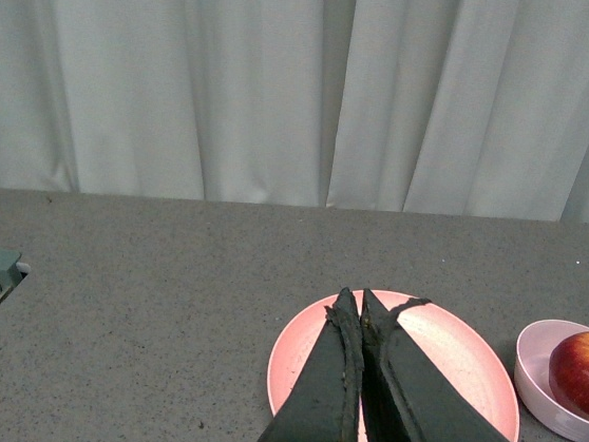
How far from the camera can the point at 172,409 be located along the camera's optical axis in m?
0.382

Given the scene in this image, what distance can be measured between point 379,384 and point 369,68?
1.790ft

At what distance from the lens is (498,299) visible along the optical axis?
520 mm

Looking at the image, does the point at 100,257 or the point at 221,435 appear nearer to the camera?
the point at 221,435

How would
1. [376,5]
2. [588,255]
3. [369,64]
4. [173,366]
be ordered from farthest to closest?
[588,255] → [369,64] → [376,5] → [173,366]

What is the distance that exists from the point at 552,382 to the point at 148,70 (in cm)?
60.7

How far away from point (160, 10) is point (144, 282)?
0.348 meters

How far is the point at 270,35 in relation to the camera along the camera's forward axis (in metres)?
0.554

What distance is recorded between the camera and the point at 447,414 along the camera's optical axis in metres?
0.062

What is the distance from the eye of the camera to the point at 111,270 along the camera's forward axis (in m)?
0.546

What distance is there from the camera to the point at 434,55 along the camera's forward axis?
571 millimetres

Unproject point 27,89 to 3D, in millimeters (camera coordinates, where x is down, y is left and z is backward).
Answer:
(-192, 388, -626)

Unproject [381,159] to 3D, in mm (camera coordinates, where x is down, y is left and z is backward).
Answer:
(-95, -135, -651)

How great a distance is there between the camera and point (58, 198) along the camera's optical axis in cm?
69.3

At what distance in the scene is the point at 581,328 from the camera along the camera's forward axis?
0.421 meters

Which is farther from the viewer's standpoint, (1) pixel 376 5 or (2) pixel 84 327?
(1) pixel 376 5

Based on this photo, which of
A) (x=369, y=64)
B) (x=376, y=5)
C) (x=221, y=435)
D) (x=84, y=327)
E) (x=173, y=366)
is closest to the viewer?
(x=221, y=435)

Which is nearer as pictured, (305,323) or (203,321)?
(305,323)

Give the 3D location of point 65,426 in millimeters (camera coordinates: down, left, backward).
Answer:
(179, 198, -368)

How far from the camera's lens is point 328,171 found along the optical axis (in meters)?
0.675

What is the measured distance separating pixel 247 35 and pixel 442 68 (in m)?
0.270

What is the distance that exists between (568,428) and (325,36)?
519 mm

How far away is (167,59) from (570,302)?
24.40 inches
